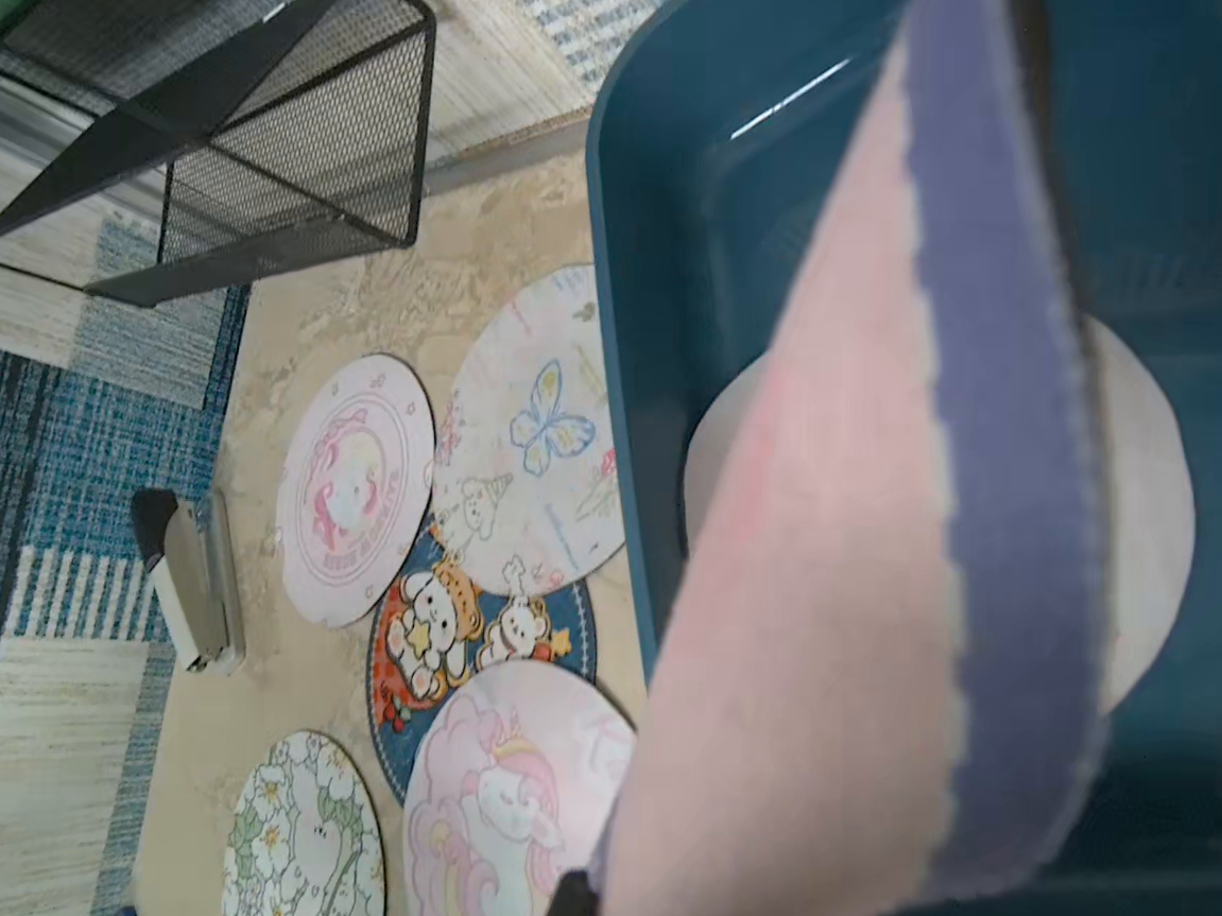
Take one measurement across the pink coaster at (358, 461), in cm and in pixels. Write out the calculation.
Real size ≈ 18.1 cm
Edges: (311, 619), (395, 358)
Size in pixels = √((395 - 311)² + (619 - 358)²) = 274 px
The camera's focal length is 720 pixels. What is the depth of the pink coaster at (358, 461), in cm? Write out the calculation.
Distance = focal length · real size / size in pixels = 720 · 18.1 / 274 = 47.6 cm
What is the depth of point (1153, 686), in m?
0.226
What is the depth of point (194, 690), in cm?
59.0
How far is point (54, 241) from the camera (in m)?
0.600
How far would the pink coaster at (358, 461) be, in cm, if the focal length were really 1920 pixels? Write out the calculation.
Distance = focal length · real size / size in pixels = 1920 · 18.1 / 274 = 126.8 cm
